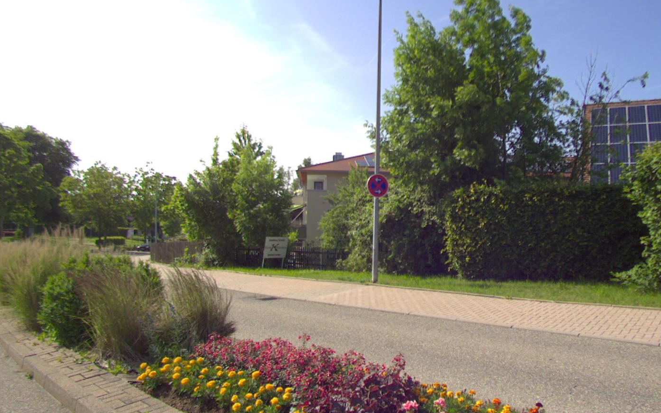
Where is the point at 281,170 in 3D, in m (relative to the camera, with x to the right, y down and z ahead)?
(-2.12, -1.55, 21.13)

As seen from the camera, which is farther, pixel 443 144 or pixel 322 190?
pixel 322 190

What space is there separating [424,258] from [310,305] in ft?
14.5

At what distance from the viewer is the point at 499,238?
1130 cm

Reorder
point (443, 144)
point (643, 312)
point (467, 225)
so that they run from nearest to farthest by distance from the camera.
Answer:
point (643, 312) → point (467, 225) → point (443, 144)

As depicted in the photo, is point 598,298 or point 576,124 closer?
point 598,298

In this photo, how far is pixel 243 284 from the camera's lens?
1533cm

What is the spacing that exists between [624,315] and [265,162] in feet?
51.2

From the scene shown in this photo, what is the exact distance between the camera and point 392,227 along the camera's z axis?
13.7m

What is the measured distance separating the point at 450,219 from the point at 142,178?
76.6 metres

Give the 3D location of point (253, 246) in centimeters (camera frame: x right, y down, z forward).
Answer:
(-309, 158, 1960)

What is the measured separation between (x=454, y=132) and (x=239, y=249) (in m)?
10.9

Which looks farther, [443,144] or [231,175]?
[231,175]

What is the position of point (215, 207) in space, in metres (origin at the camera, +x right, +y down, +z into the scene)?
(-4.88, 0.04, 20.97)

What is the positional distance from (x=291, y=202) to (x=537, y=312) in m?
13.0

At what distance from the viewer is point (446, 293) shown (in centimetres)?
1060

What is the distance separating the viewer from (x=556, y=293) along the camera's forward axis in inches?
380

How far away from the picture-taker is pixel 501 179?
13.2 metres

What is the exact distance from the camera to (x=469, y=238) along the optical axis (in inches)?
459

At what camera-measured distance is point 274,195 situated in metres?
20.5

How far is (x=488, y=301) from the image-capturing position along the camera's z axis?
9.56 m

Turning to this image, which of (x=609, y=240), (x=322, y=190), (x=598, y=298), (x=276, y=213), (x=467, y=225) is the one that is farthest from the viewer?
(x=322, y=190)

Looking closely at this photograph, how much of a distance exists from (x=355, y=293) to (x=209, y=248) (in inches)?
407
